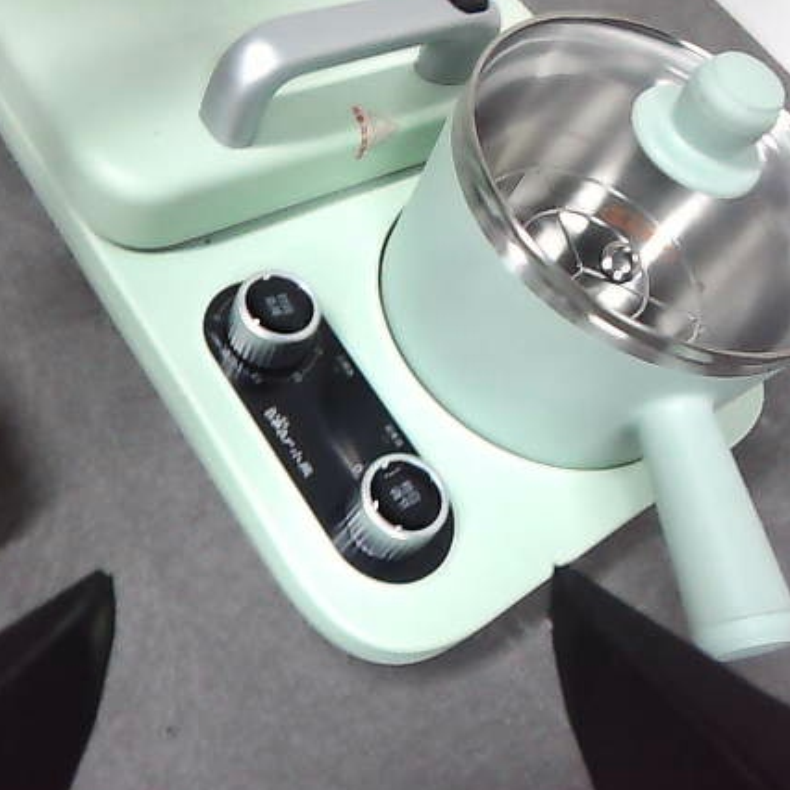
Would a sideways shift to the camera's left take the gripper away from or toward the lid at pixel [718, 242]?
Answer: away from
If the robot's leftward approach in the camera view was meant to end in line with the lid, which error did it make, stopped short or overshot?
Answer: overshot
